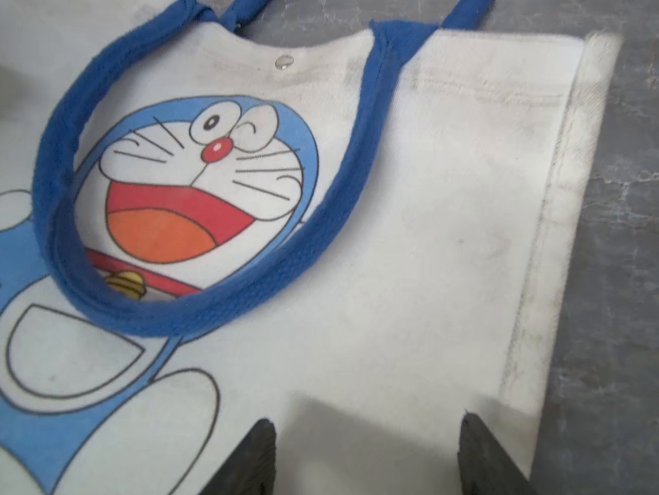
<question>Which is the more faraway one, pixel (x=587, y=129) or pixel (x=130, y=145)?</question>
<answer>Farther: pixel (x=130, y=145)</answer>
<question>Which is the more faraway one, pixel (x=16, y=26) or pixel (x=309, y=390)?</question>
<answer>Farther: pixel (x=16, y=26)</answer>
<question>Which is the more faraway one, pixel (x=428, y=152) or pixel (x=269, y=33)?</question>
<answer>Farther: pixel (x=269, y=33)</answer>
